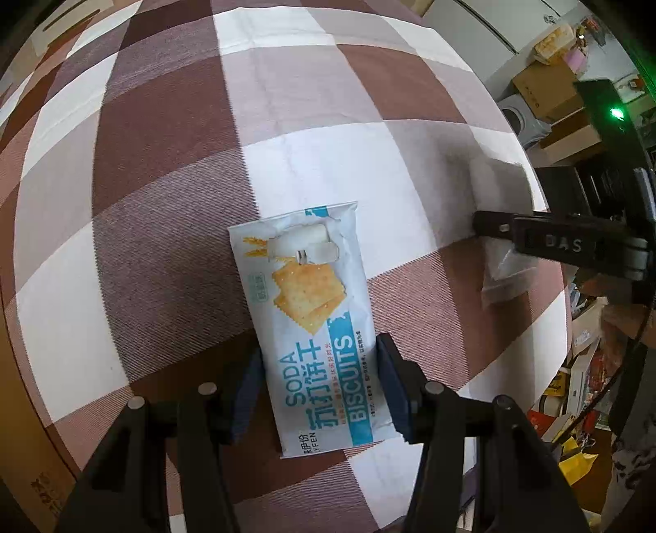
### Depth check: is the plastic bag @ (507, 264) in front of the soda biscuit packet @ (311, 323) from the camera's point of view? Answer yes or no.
No

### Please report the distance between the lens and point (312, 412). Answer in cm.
10.6 centimetres

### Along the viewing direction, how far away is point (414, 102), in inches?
5.8 inches

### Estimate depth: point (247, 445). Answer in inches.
4.1 inches

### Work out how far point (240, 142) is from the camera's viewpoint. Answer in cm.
11.8 centimetres

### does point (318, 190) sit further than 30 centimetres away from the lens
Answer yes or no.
No

